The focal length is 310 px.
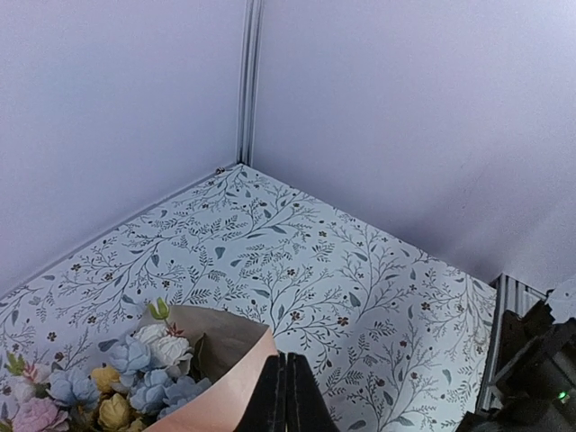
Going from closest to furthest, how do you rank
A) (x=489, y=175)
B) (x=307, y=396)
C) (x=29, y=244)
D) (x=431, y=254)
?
(x=307, y=396)
(x=29, y=244)
(x=489, y=175)
(x=431, y=254)

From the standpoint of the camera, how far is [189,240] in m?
0.559

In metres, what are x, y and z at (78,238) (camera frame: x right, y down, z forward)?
(-0.404, 0.053, 0.505)

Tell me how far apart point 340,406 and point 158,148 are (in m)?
0.575

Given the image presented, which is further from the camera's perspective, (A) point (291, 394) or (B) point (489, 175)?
(B) point (489, 175)

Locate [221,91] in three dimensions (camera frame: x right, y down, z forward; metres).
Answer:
(-0.151, -0.286, 0.680)

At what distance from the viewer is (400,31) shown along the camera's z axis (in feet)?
1.601

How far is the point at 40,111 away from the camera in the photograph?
35.3 cm

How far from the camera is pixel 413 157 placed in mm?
593

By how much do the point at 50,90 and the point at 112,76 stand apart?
117mm

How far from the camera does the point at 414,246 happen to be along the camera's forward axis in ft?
2.236

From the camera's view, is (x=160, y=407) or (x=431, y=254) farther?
(x=431, y=254)

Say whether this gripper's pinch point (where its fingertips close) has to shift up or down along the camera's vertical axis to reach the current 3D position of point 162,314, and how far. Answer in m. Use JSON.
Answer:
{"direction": "down", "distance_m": 0.084}

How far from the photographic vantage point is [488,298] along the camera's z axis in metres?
0.510

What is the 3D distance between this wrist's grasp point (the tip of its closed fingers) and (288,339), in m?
0.352

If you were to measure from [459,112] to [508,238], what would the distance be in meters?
0.291

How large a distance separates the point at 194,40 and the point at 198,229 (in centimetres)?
39.1

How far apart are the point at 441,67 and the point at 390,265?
394mm

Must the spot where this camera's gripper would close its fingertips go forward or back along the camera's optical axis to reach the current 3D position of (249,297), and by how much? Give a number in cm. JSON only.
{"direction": "forward", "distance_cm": 37.9}

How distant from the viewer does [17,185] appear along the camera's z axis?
36.3 cm

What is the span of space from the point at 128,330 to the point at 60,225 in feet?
0.811

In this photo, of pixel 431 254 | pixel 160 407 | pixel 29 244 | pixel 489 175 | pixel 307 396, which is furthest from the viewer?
pixel 431 254

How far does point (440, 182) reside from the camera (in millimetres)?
583

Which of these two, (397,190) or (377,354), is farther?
(397,190)

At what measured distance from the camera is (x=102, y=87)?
0.432 meters

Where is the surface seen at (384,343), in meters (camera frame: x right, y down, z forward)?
(0.152, 0.201, 0.425)

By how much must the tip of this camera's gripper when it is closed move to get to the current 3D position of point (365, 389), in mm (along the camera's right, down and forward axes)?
(109, 190, 269)
